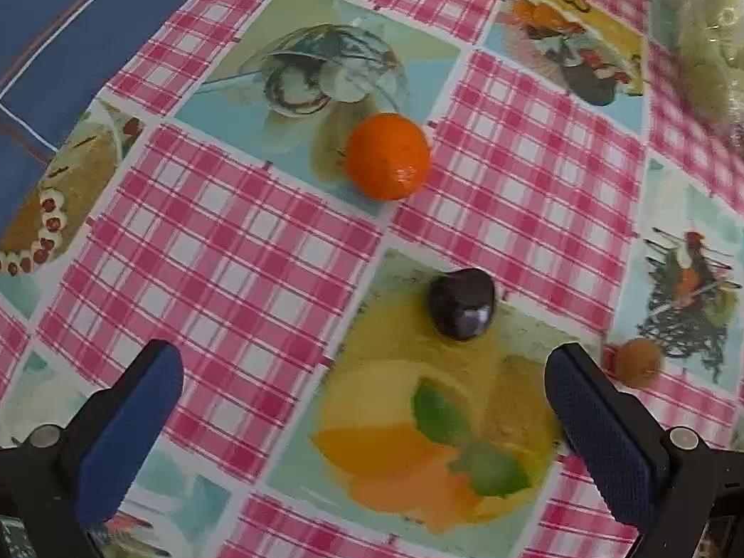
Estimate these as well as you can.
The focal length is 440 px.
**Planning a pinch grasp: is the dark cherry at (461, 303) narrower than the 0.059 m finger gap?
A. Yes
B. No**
A. Yes

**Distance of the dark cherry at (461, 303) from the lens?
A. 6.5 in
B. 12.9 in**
A. 6.5 in

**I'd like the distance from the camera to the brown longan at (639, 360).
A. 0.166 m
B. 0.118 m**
A. 0.166 m

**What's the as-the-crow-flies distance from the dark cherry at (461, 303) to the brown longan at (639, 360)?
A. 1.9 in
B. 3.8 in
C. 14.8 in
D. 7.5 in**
B. 3.8 in

